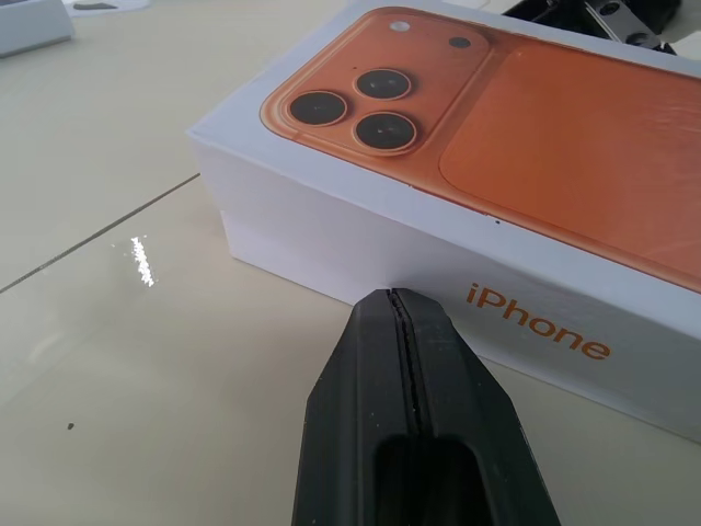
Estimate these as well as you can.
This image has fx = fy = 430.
depth to the spot at pixel [567, 184]: 9.3 centimetres.
estimated 3D distance, the spot at pixel [110, 439] to the spot at pixel [231, 275]: 5.4 centimetres.
viewer distance to the spot at pixel [231, 275]: 13.1 centimetres.
the spot at pixel [110, 439] z distance from camera: 9.5 centimetres.
the spot at pixel [692, 313] range from camera: 7.4 centimetres.
the spot at pixel [286, 328] distance from the spot at pixel [692, 313]: 8.7 centimetres.
measured depth of the spot at pixel [416, 86]: 11.2 centimetres.
